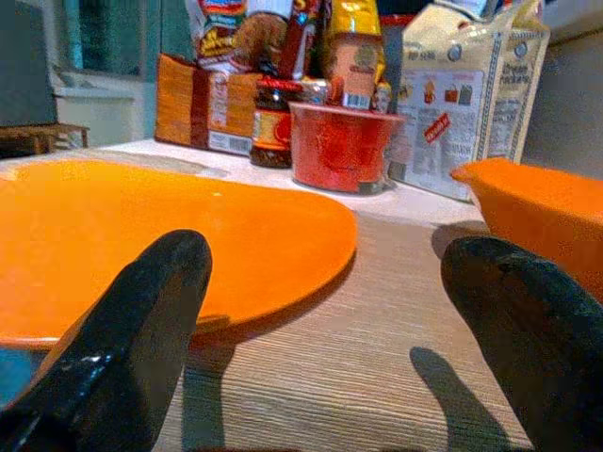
**Please tell me the depth of the bowl @ (537, 207) as seen from the camera. Measure in centimeters. Number only.**
16.2

**Please tell me the depth of the point at (257, 148) as seen from the camera. Measure in centimeters. Number only.**
48.0

**Please tell me the depth of the point at (171, 59) as seen from the camera. Measure in centimeters. Number only.**
52.2

**Please tell me the depth of the point at (387, 272) as seen from the camera. Measure in centimeters. Number only.**
21.6

**Please tell me the depth of the point at (515, 266) as seen from the camera. Measure in centimeters. Number only.**
7.6

**Please tell me the depth of the point at (328, 35) as seen from the camera. Measure in centimeters. Number only.**
50.0

